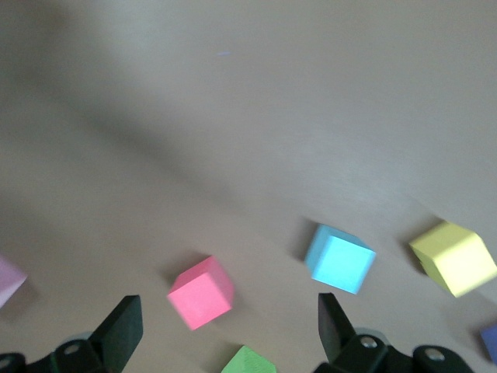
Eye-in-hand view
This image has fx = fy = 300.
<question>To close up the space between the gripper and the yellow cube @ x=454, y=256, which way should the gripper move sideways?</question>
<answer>right</answer>
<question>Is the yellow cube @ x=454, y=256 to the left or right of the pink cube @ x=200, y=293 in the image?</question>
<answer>right</answer>
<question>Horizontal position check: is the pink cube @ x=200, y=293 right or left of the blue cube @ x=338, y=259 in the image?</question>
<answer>left</answer>
